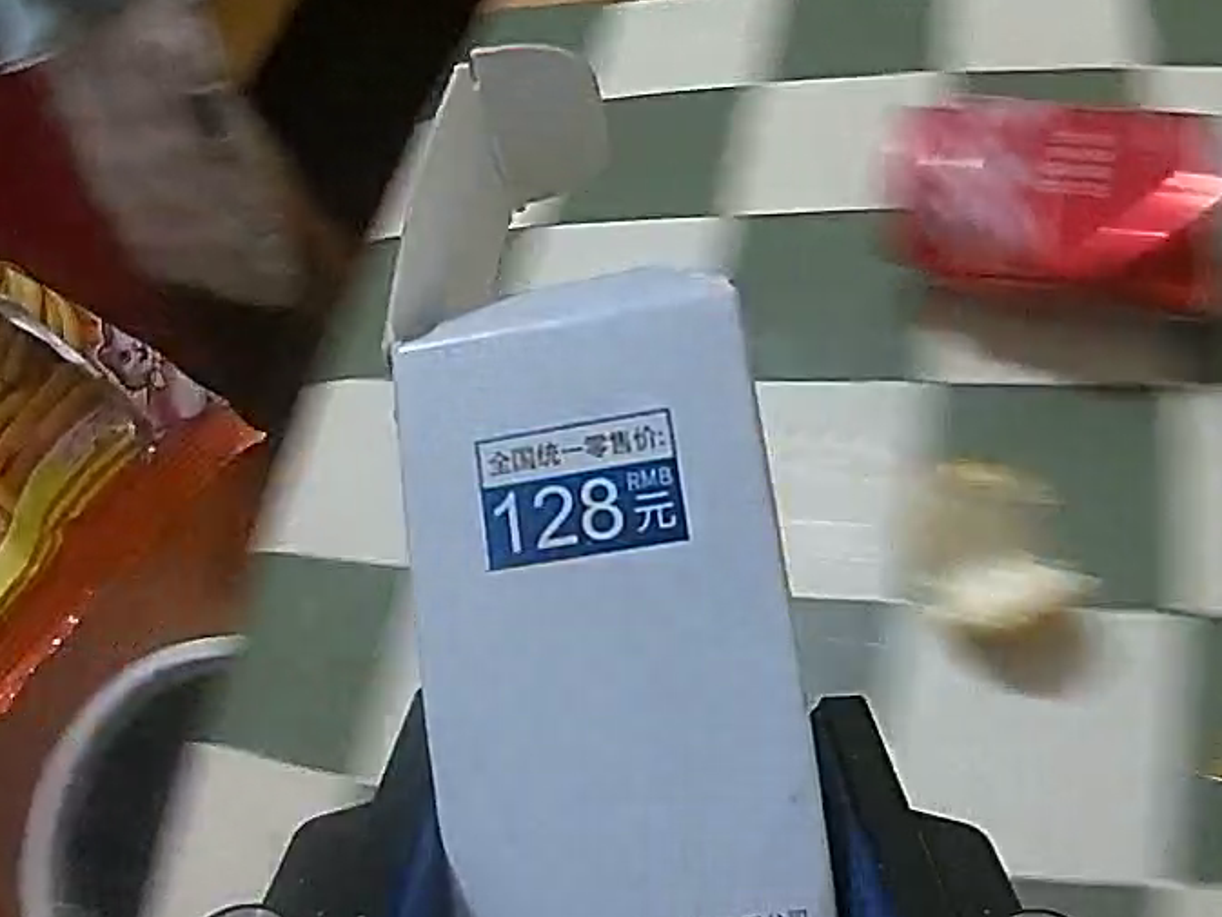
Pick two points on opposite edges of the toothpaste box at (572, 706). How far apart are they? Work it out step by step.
Real span: about 3.3 cm
Edge pixels: (428, 728), (798, 673)
Span in the image = sqrt((798 - 428)^2 + (728 - 673)^2) = 374 px
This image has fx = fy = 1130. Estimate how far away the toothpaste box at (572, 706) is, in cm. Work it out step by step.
Depth = focal length * real span / span in the image = 1130 * 3.3 / 374 = 10.0 cm
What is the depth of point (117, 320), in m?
0.984
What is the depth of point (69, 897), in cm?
57.1
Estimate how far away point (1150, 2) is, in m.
0.419
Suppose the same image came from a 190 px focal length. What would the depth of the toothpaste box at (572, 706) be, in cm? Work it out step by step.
Depth = focal length * real span / span in the image = 190 * 3.3 / 374 = 1.7 cm
